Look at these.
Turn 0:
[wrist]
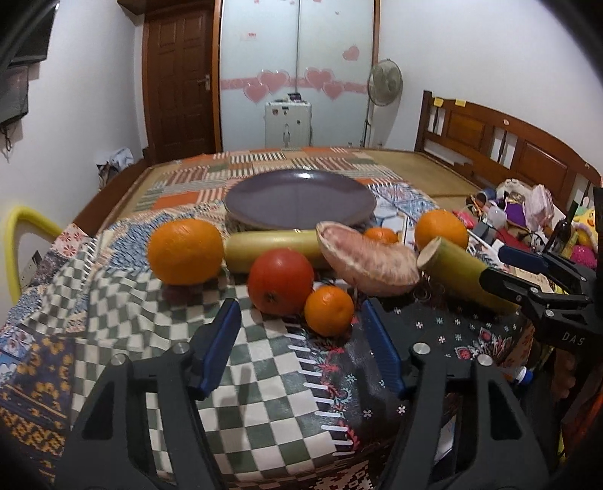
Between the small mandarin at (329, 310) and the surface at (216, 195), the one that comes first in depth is the small mandarin at (329, 310).
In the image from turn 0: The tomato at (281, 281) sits 14.9 cm from the camera.
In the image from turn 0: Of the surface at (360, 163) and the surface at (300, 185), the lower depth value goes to the surface at (300, 185).
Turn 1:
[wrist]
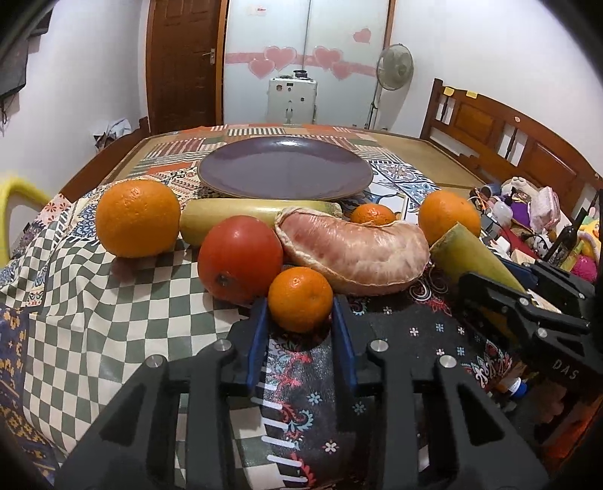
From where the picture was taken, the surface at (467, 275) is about 11.8 cm away.
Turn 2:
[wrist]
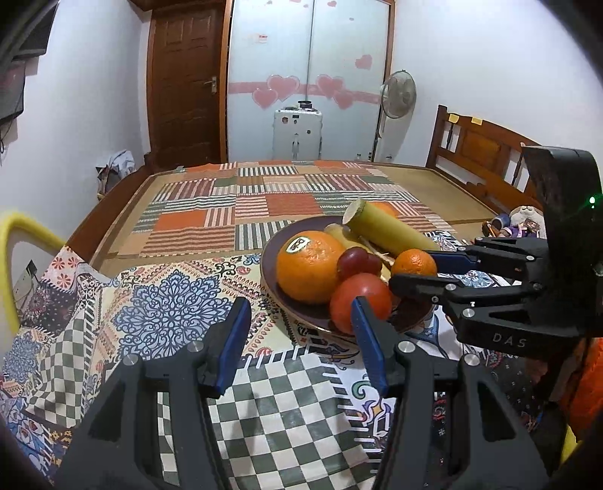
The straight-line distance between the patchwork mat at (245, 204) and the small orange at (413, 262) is 71.0 cm.
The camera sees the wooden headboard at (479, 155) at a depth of 106.1 cm.
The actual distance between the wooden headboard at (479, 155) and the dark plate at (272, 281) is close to 153.7 cm.
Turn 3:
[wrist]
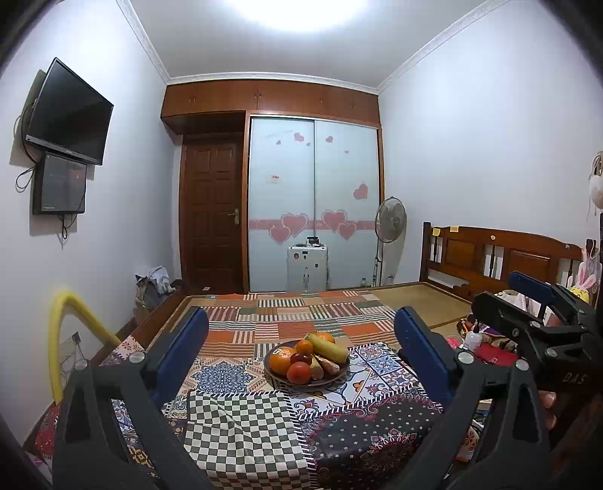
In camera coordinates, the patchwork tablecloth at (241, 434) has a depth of 26.7 cm.
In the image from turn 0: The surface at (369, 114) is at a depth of 183.4 cm.
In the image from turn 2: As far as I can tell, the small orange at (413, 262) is 16.0 cm from the camera.
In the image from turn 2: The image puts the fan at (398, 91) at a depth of 138.7 cm.
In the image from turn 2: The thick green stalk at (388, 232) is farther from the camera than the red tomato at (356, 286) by 6.2 cm.
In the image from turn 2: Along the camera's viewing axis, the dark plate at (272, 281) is 21.5 cm out.
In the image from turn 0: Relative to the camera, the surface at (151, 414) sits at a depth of 9.1 cm.
